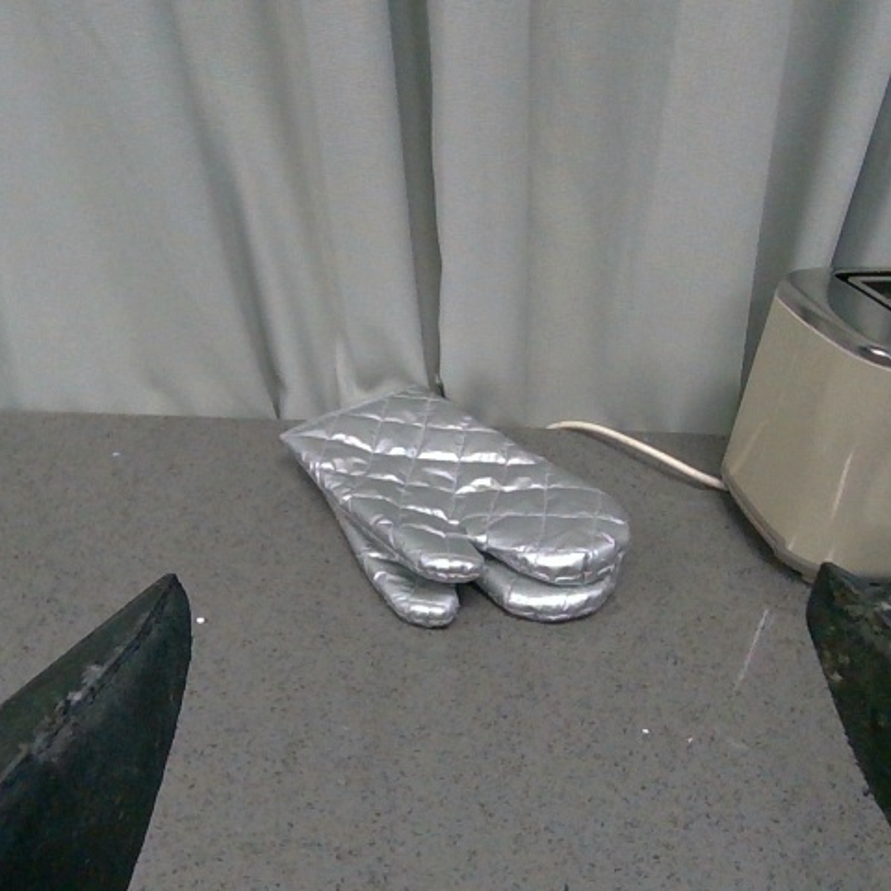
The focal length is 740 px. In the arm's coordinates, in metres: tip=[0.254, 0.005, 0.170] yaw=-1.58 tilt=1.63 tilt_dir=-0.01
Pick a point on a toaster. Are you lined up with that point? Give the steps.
Toaster: pixel (869, 459)
Going straight down, the gripper lands: below the image
Gap right in the image: about 0.271 m
Gap up in the image: about 0.323 m
Image right, in the arm's axes = (cos(yaw), sin(yaw)) = (cos(-1.58), sin(-1.58)) = (-0.009, -1.000)
Image up, in the arm's axes = (-sin(yaw), cos(yaw)) = (1.000, -0.009)
Move = gap right * image right + gap up * image up = 0.271 * (-0.009, -1.000) + 0.323 * (1.000, -0.009) = (0.321, -0.274) m
Goal = tip + move = (0.254, 0.005) + (0.321, -0.274) = (0.575, -0.269) m
Distance to move = sqrt(0.321^2 + (-0.274)^2) = 0.422 m
Lined up (within 0.02 m)? 0.422 >= 0.02, so no
